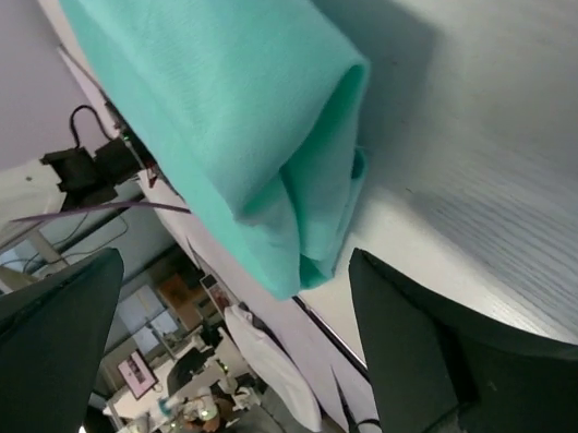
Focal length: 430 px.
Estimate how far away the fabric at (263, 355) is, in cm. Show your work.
Real size: about 28.6 cm
Edges: (225, 311), (321, 421)
Size in the image = sqrt((321 - 225)^2 + (421 - 311)^2) = 146 px
Depth = focal length * real size / size in the image = 430 * 28.6 / 146 = 84.2 cm
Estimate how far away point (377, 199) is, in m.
0.183
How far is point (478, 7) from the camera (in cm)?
9.6
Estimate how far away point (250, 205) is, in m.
0.139
